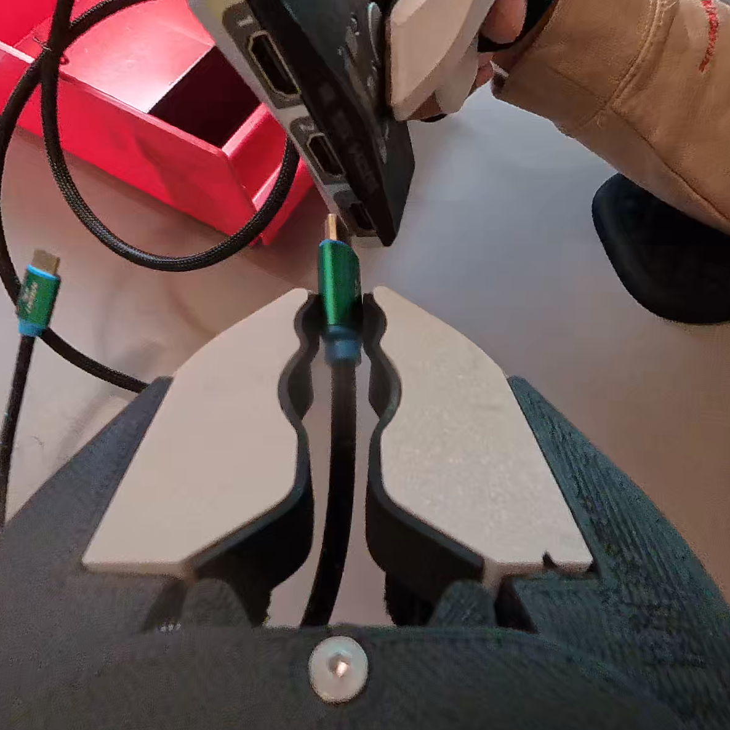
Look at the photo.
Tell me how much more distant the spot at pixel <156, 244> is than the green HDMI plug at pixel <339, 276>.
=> 7.7in.
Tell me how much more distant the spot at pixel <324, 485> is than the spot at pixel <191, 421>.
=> 8.0in.
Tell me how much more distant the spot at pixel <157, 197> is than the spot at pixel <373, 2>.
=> 8.4in.
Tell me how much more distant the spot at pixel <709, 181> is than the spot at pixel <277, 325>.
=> 7.2in.
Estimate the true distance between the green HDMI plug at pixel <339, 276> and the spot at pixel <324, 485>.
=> 7.2in.
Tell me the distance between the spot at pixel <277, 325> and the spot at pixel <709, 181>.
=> 11.9in.
